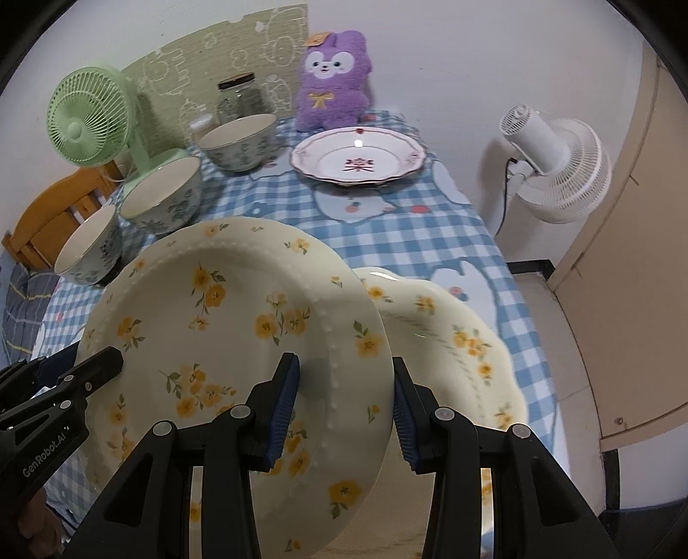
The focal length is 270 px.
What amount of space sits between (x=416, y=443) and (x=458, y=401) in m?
0.102

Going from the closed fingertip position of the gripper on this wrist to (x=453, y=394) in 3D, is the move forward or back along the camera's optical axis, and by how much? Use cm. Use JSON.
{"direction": "forward", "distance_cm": 2.7}

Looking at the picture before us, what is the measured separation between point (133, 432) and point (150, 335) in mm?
66

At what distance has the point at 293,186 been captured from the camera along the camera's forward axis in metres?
0.320

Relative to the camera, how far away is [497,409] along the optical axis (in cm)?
13.4

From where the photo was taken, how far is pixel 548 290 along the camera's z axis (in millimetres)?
1016

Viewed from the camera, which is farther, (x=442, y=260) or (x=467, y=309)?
(x=442, y=260)

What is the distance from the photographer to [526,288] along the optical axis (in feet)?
3.396

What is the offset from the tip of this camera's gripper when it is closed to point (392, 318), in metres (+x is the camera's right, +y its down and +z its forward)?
(0.035, -0.020, 0.057)

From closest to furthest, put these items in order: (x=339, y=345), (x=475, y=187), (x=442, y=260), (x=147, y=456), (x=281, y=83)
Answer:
(x=147, y=456)
(x=339, y=345)
(x=442, y=260)
(x=281, y=83)
(x=475, y=187)

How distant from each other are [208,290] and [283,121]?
490 millimetres

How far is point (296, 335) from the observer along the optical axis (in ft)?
0.423

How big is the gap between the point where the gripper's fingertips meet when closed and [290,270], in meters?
0.057

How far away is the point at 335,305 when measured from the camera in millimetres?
120

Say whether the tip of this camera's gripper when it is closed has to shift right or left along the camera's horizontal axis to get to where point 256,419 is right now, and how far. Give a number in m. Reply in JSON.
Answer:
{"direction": "left", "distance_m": 0.028}

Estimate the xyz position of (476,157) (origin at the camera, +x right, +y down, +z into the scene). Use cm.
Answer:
(36.7, -37.8, 58.6)

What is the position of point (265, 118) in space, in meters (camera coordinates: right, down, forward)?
(-0.123, -0.282, 0.342)

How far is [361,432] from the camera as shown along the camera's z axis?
9.0 cm

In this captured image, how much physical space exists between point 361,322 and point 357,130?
14.12 inches

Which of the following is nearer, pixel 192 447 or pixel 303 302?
pixel 192 447

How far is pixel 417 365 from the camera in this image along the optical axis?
0.172 meters

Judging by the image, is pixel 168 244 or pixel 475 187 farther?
pixel 475 187

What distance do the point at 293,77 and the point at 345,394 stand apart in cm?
58.1

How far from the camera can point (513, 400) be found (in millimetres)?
128

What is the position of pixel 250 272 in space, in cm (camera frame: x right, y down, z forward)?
(-5.3, -1.3, 14.6)

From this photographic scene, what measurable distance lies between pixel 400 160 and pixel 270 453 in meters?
0.360

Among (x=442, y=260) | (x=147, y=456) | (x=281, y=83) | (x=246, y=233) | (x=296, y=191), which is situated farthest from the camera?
(x=281, y=83)
